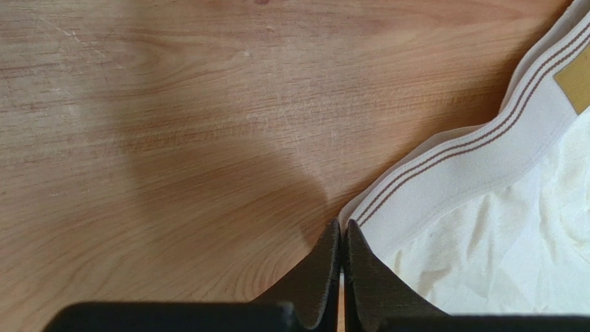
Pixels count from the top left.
**Question:** Pixel (176,109) — depth in cm? Round it. Spell it out.
**Answer:** thirteen centimetres

**Question:** Is pixel (18,32) less than 15 centimetres from the camera?
**Answer:** yes

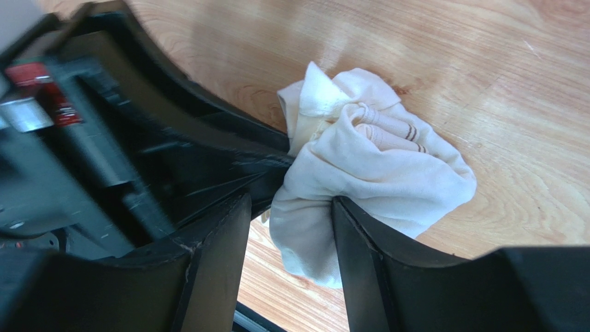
**Question:** Pixel (217,40) — depth in cm? Round it. Spell it out.
**Answer:** eighteen centimetres

**Question:** Is pixel (256,242) less than 50 centimetres from the camera?
**Answer:** yes

